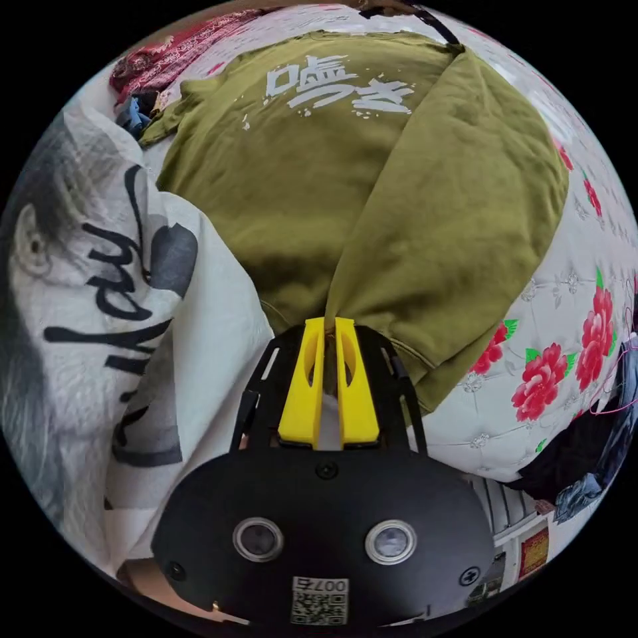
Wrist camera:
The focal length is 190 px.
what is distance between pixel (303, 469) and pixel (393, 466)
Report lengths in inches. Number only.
1.0
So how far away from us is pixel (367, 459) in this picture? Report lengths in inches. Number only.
1.8
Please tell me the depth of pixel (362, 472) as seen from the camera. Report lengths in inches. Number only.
1.7
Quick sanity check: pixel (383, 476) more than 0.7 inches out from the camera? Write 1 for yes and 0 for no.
1
